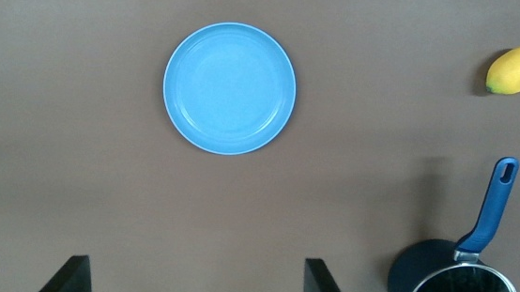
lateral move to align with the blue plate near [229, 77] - Right by 22 mm.
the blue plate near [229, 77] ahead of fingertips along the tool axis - 403 mm.
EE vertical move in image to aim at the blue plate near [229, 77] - Up.
